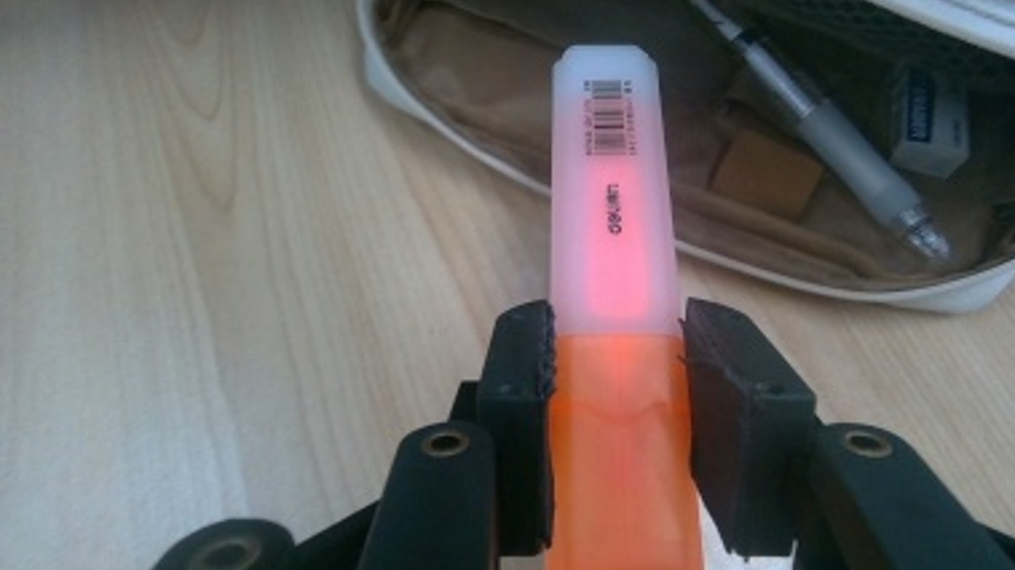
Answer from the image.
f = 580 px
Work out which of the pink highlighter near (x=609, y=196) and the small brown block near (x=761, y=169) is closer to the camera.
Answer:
The pink highlighter.
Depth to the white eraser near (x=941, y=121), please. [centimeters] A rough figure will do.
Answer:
About 17 centimeters.
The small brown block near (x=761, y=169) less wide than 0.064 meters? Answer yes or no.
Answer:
Yes.
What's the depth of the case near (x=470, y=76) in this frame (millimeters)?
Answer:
About 196 millimeters.
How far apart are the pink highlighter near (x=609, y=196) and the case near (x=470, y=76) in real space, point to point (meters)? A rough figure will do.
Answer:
About 0.12 meters.
